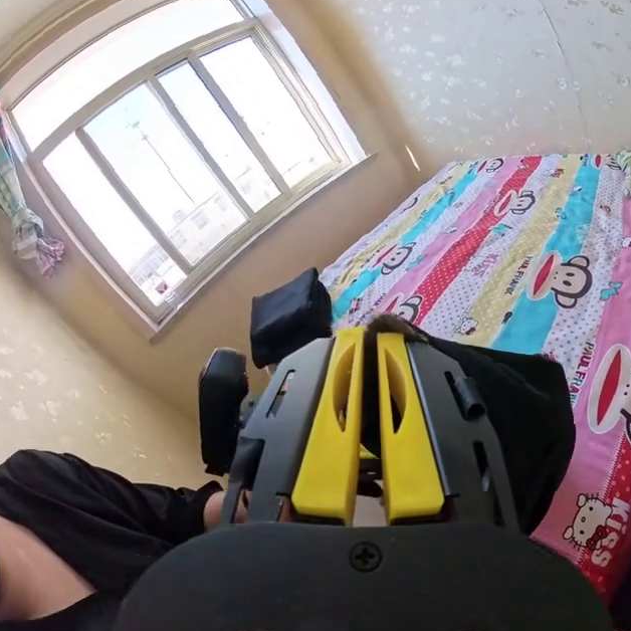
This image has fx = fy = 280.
[request] Estimate the distance from the camera to the striped cartoon sheet @ [606, 249].
(A) 0.26m (B) 0.44m
[reply] B
[request] From the camera's viewpoint, is pixel [341, 170] closer in than pixel [136, 296]?
(A) Yes (B) No
[reply] B
[request] Pixel [341, 170] and the striped cartoon sheet @ [606, 249]: distance?
(A) 0.42m (B) 0.65m (C) 1.52m (D) 0.99m
[reply] C
[request] Is the distance from the camera to pixel [379, 209] greater than the distance to pixel [263, 344]?
(A) Yes (B) No
[reply] A
[request] Does pixel [263, 440] or pixel [281, 226] sit farther from the camera?
(A) pixel [263, 440] (B) pixel [281, 226]
[reply] B
